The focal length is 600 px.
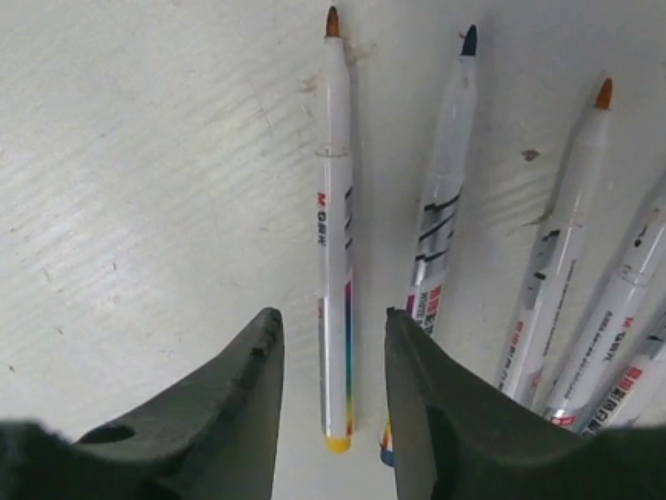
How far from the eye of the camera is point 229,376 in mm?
99

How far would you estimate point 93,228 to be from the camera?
186 millimetres

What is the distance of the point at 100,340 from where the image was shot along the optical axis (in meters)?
0.204

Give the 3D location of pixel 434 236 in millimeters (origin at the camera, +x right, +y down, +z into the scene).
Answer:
(27, -4, 159)

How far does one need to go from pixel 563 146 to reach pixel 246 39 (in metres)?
0.087

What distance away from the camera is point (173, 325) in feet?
0.646

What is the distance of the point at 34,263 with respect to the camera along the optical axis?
0.642 ft

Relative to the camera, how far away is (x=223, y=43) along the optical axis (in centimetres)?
15.7

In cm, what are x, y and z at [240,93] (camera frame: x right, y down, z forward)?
(-2.5, -4.2, 16.1)

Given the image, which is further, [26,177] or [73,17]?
[26,177]

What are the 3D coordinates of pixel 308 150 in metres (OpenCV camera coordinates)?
(-0.007, -0.027, 0.165)

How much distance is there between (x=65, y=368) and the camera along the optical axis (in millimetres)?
212

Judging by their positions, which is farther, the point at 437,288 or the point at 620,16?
the point at 437,288

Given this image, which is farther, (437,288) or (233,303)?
(233,303)

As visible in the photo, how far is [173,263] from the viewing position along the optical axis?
0.187m

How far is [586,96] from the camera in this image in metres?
0.147

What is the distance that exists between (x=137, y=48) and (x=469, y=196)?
0.098 metres

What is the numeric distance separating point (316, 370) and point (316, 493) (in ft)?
0.177

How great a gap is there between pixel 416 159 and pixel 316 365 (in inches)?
2.96

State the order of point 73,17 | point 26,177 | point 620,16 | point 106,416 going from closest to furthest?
point 620,16
point 73,17
point 26,177
point 106,416

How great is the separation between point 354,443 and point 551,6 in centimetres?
14.6

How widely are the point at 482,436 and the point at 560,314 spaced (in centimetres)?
10.8

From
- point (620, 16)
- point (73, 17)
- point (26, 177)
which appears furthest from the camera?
point (26, 177)
